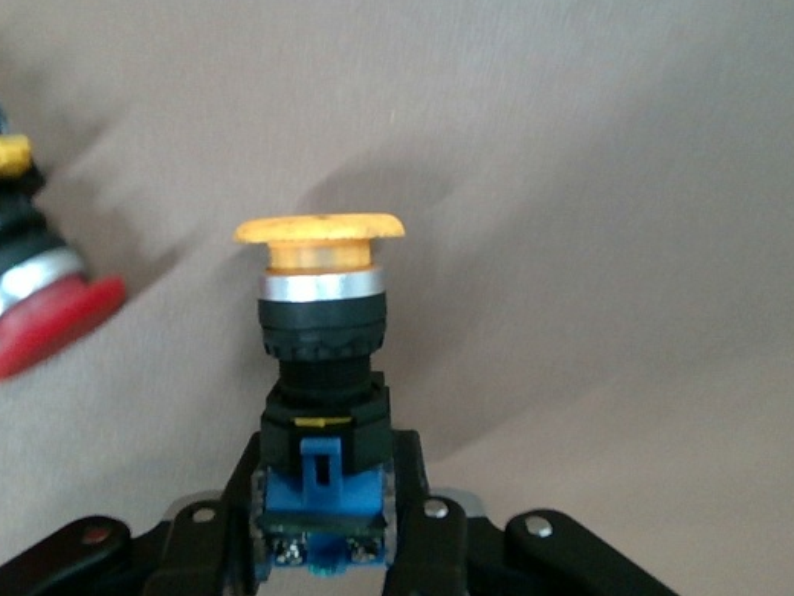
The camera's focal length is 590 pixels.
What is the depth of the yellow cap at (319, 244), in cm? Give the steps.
Real size ≈ 1.1 cm
Edge pixels: (319, 216), (320, 271)
Apparent size = √((320 - 319)² + (271 - 216)²) = 55 px
Depth = focal length × real size / apparent size = 590 × 1.1 / 55 = 11.8 cm
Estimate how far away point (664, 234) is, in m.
0.16
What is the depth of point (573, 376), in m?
0.17
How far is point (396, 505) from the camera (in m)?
0.12
